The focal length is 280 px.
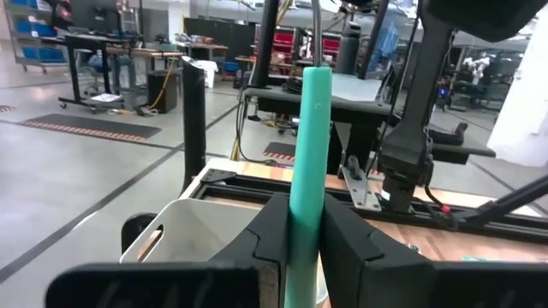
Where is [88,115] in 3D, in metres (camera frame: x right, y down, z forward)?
(-2.353, -0.510, 3.445)

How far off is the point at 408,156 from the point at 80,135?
3.32 m

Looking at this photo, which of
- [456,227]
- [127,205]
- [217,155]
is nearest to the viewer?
[456,227]

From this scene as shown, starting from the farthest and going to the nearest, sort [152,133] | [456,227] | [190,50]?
[190,50], [152,133], [456,227]

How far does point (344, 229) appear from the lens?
0.07m

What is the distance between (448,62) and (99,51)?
14.147 ft

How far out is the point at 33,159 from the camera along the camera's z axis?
2.31 metres

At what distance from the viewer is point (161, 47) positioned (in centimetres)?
455.5

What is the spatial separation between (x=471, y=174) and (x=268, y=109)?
313.4 cm

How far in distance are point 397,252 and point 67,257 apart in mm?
1804

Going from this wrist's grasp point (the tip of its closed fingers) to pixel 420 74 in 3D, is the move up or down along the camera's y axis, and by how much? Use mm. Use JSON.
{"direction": "up", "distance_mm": 148}

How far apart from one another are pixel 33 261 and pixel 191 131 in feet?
3.40

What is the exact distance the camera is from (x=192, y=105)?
67.50 inches

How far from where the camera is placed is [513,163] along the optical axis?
3.62 m

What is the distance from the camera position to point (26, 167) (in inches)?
85.86

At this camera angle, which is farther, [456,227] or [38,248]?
[38,248]

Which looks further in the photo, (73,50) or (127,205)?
(73,50)

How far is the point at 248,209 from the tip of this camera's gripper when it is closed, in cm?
25.6

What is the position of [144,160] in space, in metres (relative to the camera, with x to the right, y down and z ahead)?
(-1.212, 0.035, 2.534)

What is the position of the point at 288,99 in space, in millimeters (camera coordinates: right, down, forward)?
(39, -177, 861)

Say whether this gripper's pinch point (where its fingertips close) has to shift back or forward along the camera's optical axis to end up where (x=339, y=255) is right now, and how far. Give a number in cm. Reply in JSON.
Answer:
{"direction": "back", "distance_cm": 3.4}

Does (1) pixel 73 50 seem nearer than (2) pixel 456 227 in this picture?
No

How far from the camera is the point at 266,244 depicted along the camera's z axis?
0.07m

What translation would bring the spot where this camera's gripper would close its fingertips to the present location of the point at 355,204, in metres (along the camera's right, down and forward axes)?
(0.138, 0.071, 0.409)

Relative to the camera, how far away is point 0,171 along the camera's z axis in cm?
207.3

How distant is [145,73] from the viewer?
419.7 cm

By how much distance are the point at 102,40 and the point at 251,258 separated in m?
4.38
